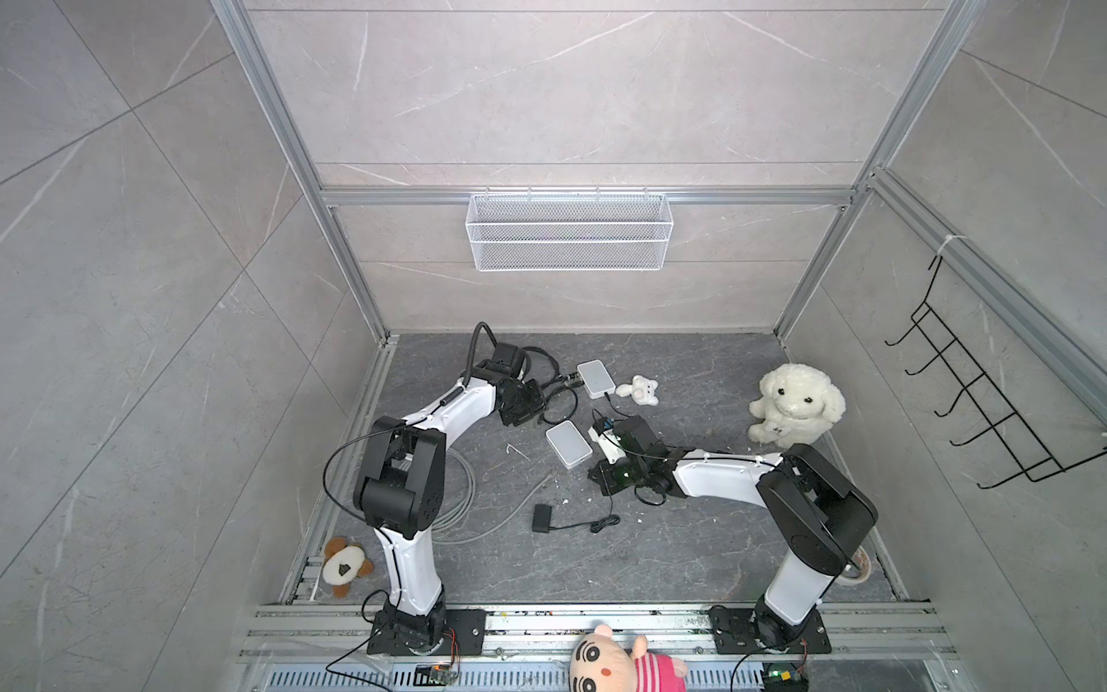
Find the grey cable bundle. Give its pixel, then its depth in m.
(473, 489), 0.910 m
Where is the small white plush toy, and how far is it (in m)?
(641, 390), 1.054 m
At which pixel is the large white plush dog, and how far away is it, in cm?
(796, 407), 87.0 cm
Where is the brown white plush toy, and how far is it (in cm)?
(346, 563), 79.6 cm
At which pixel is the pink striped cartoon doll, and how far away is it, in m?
(601, 661), 0.657 m
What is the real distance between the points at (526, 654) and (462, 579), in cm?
17.7
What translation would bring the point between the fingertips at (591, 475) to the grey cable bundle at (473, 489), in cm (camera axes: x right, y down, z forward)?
-25.7, 2.5, -1.8
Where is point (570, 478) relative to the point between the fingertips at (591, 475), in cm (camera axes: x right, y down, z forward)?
-4.6, 1.1, 1.8
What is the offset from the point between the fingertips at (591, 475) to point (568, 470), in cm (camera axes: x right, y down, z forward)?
-4.9, -0.4, 2.7
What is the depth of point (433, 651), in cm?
72.1
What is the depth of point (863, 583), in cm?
80.0
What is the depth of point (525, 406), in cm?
85.5
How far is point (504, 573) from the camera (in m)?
0.816
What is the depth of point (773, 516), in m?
0.508
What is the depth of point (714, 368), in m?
1.155
